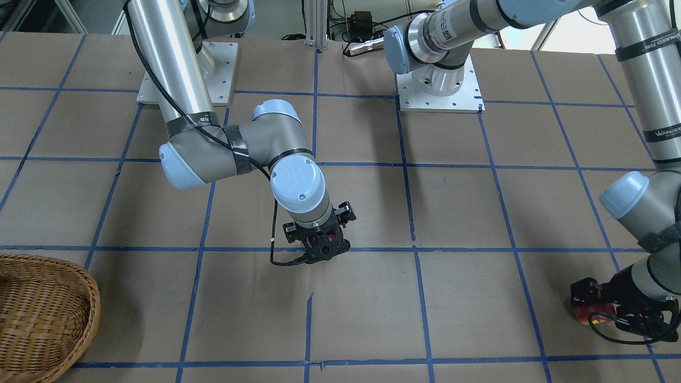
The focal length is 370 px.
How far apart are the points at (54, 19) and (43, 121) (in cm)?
199.2
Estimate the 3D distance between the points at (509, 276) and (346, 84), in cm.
69.5
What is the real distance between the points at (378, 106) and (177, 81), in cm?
65.3
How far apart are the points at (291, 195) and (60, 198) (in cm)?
70.9
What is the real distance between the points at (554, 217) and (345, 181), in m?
0.53
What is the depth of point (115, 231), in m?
0.85
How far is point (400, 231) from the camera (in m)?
0.89
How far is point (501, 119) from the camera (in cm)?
108.6
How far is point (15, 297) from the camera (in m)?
0.75
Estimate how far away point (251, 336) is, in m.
0.75
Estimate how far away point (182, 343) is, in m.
0.74
